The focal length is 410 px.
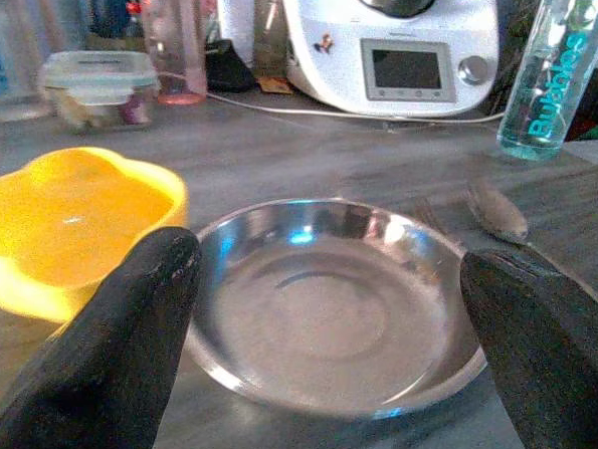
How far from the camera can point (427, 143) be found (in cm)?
48.3

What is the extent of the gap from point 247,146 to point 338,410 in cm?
33.8

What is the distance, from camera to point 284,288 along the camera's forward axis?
0.235m

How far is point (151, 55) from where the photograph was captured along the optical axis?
0.527 metres

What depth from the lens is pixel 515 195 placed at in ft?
1.229

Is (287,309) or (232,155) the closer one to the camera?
(287,309)

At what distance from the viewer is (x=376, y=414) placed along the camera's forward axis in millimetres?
145

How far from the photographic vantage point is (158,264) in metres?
0.079

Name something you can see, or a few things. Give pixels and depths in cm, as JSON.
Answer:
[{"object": "steel dish", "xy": [333, 300], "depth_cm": 23.2}]

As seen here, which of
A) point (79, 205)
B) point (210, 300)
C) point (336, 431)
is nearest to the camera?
point (336, 431)

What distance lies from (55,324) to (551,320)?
0.220 m

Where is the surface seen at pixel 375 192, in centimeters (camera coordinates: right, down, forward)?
(6.8, -2.8, 36.1)

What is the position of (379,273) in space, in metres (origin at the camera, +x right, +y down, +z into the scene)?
(0.049, 0.030, 0.249)

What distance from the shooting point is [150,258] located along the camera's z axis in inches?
3.21

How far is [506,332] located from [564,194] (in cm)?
37.3

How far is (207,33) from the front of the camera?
0.615 metres

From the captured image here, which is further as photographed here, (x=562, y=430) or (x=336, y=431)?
(x=336, y=431)

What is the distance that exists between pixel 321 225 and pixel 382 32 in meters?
0.376
